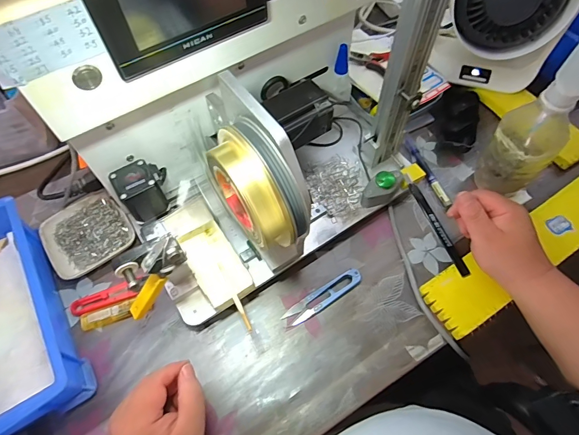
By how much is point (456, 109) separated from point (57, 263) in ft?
1.883

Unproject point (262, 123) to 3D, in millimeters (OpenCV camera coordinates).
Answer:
(-21, -75, 297)

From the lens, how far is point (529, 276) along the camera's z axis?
0.374 meters

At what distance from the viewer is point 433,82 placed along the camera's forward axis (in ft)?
1.790

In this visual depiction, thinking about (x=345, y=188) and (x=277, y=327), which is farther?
(x=345, y=188)

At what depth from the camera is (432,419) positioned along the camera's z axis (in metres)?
0.398

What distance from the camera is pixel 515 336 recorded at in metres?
0.505

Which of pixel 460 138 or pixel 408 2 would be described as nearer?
pixel 408 2

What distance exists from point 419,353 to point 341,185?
218mm

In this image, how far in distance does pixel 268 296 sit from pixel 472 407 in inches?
11.03

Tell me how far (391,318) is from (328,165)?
0.686 ft

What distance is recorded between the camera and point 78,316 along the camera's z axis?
43.6 centimetres

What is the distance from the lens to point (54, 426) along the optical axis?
1.254 ft

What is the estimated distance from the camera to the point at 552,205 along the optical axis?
1.595ft

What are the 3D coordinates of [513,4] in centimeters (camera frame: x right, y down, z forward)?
(29.0, -27.5, 48.7)

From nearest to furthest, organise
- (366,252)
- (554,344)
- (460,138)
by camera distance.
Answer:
(554,344) → (366,252) → (460,138)

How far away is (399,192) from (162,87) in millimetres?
308

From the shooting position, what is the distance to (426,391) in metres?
0.463

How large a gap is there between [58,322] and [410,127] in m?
0.511

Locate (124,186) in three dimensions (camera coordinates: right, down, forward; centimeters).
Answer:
(-17.0, -3.2, 38.6)

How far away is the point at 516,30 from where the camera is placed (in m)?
0.519

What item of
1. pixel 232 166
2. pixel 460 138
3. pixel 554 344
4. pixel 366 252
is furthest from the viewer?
pixel 460 138

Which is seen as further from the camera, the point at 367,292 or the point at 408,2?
the point at 367,292
